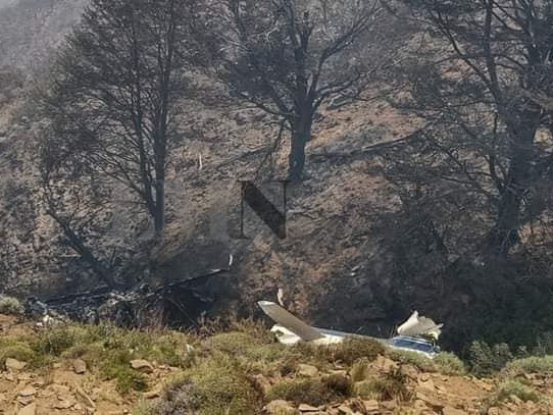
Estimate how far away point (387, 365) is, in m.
7.508
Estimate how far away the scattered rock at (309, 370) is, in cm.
729.3
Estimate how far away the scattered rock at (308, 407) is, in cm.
615.8
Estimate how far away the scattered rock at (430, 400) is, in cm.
638.3
